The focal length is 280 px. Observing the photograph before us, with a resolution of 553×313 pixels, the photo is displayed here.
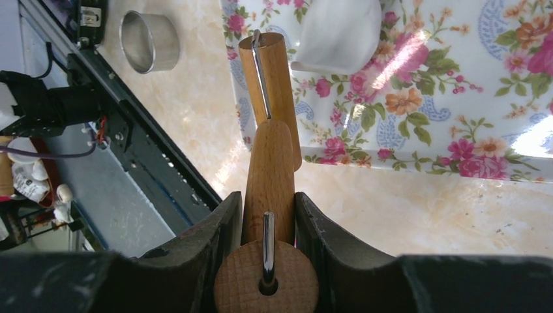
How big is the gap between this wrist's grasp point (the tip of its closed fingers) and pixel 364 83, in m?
0.132

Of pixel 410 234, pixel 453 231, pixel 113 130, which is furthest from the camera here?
pixel 113 130

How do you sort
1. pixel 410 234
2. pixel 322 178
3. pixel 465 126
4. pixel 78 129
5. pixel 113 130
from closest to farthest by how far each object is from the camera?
1. pixel 465 126
2. pixel 410 234
3. pixel 322 178
4. pixel 113 130
5. pixel 78 129

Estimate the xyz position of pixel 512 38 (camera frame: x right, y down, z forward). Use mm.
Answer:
(140, -71, 166)

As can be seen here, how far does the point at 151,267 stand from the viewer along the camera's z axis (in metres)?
0.033

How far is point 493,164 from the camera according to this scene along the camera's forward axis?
18.6 cm

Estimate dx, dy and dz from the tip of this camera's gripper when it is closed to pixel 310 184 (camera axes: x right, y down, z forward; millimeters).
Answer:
(38, 6, 140)

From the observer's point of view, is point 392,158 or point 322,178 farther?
point 322,178

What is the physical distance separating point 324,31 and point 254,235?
0.586 feet

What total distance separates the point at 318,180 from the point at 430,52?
146mm

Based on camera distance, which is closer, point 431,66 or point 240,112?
point 431,66

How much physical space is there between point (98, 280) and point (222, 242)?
0.051m

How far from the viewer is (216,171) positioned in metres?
0.372

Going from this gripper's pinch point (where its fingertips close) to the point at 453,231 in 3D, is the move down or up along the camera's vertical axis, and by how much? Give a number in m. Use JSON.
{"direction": "down", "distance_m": 0.038}

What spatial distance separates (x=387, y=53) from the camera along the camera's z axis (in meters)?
0.207

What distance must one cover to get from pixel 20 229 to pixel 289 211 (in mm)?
3328

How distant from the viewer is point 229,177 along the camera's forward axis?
0.360 meters

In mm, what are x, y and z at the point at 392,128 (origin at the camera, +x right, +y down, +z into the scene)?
(92, -24, 223)

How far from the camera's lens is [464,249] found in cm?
22.1

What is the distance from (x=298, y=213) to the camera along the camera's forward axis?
11.6 centimetres

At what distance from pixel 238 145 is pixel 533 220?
0.269m

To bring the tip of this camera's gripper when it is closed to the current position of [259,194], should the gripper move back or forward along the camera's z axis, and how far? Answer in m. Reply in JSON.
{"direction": "back", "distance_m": 0.027}

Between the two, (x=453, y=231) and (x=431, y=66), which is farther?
(x=453, y=231)

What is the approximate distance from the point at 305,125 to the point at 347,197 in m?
0.079

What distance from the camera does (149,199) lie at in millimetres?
492

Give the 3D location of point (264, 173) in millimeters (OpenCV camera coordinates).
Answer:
(-6, 7, 132)

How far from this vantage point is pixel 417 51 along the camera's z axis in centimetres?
19.6
